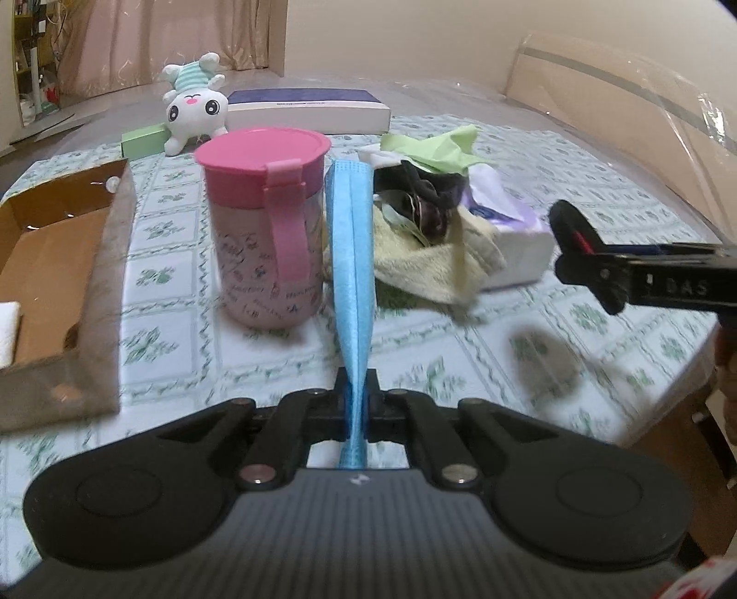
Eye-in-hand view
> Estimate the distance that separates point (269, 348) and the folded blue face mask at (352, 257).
12.9 centimeters
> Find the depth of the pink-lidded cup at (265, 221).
20.1 centimeters
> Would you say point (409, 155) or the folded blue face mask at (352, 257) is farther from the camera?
point (409, 155)
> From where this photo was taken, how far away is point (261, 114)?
58.5 centimeters
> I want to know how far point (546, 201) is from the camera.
50.4 centimeters
